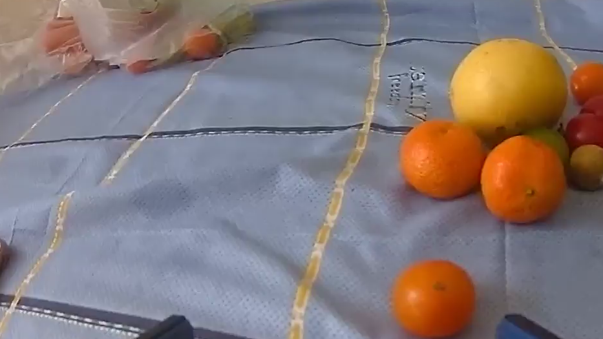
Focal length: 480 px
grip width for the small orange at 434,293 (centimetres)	3
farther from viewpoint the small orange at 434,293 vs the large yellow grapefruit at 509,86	large yellow grapefruit
